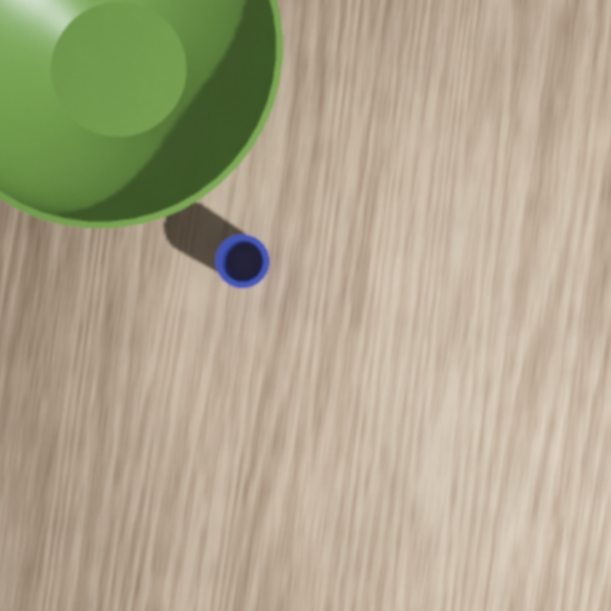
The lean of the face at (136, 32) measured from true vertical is 90 deg.
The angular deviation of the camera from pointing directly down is 5 deg.
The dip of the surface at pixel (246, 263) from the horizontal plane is 0 deg.
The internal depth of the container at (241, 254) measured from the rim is 4 cm.
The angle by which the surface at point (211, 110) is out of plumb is 55 deg.
